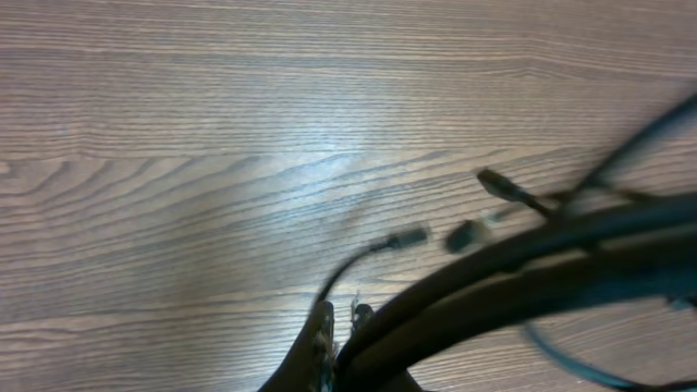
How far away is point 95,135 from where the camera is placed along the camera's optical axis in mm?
284

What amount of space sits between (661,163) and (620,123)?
0.08 metres

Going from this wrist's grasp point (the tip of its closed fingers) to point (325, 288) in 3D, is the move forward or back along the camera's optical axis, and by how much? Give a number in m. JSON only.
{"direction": "forward", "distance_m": 0.229}

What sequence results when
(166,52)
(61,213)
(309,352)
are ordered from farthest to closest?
(166,52) → (61,213) → (309,352)

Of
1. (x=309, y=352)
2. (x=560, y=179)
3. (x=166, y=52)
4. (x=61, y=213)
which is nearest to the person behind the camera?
(x=309, y=352)

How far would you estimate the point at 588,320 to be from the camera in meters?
0.40

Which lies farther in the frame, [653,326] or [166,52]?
[653,326]

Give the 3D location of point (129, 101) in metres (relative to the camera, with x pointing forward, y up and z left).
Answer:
(0.292, 0.079, 0.184)

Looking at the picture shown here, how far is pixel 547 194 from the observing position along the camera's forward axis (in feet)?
1.28

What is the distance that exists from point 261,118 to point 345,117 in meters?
0.08

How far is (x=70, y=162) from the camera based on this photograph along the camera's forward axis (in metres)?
0.28

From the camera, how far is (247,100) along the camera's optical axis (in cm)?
31.6

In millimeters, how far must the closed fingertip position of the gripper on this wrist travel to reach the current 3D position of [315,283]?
233

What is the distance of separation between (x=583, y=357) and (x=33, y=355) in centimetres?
52.0

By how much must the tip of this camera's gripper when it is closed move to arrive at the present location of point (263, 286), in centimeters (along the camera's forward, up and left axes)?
(21.5, -4.6, 7.5)

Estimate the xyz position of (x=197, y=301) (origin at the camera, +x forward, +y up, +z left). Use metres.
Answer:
(0.297, -0.088, 0.128)

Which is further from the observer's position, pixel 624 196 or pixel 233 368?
pixel 624 196

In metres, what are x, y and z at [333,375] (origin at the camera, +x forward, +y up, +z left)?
(0.071, -0.036, 0.003)

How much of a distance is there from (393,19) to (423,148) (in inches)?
5.29

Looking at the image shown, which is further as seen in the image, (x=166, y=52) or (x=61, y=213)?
(x=166, y=52)

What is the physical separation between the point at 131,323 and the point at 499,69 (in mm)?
429

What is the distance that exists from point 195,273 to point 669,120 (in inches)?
22.67

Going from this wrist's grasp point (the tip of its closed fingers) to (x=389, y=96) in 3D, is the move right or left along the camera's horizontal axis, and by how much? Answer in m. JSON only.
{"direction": "right", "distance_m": 0.040}

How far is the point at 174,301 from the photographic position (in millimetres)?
292

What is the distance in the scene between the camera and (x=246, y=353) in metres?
0.30

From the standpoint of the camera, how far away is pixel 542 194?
1.275ft

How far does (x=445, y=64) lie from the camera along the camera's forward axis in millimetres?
368
